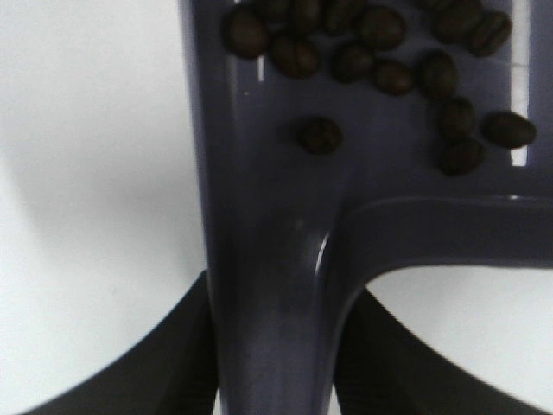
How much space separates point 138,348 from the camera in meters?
0.08

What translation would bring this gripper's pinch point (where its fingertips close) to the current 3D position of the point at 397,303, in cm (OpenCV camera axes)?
(3.9, 0.5, 1.6)

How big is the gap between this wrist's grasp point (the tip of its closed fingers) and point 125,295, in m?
0.06

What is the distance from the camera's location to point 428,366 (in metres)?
0.07

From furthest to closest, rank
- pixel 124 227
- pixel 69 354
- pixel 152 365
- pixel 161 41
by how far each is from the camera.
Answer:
pixel 69 354, pixel 124 227, pixel 161 41, pixel 152 365

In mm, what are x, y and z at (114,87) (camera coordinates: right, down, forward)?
(-39, -25, 105)

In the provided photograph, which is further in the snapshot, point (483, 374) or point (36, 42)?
point (483, 374)

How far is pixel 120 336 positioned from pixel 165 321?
0.08 meters

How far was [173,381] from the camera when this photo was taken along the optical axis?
6.8cm

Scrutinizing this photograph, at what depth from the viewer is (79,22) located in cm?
9.8

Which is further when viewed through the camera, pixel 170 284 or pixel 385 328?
pixel 170 284

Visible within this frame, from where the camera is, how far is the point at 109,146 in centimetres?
11.4

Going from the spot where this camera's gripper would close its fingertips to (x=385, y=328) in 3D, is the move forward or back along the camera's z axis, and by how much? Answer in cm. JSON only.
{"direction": "back", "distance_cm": 3.4}

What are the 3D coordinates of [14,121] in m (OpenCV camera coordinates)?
(-0.068, -0.018, 0.113)

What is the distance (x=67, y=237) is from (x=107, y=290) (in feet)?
0.08

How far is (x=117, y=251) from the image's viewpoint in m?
0.13

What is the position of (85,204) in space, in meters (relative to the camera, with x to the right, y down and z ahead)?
(-0.055, 0.005, 0.125)

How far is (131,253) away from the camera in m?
0.13

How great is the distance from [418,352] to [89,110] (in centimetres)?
9.4

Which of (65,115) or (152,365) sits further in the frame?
(65,115)

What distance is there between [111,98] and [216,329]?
2.46 inches

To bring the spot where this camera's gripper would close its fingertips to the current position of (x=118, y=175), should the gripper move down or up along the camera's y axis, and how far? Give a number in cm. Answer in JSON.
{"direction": "up", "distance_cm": 3.6}

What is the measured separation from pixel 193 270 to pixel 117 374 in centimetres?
6.6

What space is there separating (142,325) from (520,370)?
133mm

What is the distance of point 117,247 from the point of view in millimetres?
133

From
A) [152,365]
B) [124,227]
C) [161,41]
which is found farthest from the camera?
[124,227]

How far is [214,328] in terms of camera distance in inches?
3.96
